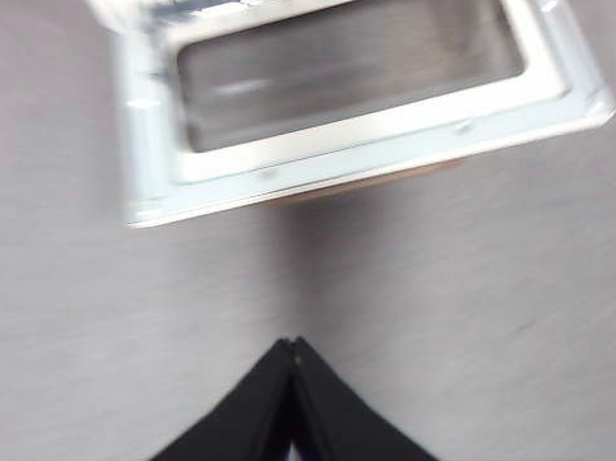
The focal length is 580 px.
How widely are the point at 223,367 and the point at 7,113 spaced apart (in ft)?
0.834

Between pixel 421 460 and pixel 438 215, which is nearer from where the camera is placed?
pixel 421 460

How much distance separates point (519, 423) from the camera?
13.57 inches

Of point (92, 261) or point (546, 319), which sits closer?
point (546, 319)

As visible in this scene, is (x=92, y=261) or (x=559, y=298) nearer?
(x=559, y=298)

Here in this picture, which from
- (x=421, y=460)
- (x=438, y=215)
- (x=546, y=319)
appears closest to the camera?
(x=421, y=460)

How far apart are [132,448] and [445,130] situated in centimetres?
27.5

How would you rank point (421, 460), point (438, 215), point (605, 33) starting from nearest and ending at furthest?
point (421, 460), point (438, 215), point (605, 33)

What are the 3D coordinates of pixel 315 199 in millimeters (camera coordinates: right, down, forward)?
(5, -21, 395)

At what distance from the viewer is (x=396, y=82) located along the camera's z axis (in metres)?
0.416

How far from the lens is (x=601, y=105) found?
0.351 metres

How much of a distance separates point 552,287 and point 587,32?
0.186 m

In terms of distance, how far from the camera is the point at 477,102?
0.362m

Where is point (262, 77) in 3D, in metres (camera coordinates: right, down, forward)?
(-0.034, -0.113, 0.426)

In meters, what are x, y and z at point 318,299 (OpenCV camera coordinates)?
(0.007, 0.045, 0.375)

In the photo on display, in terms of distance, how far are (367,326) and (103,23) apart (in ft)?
1.010

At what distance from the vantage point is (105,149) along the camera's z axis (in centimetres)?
41.8

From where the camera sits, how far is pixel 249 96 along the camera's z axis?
1.385 feet

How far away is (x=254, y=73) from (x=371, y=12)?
9.8cm

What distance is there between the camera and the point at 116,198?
0.406 metres

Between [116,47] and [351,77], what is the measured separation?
18.1 centimetres

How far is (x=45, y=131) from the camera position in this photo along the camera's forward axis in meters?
0.425

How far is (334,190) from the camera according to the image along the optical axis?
0.395 metres
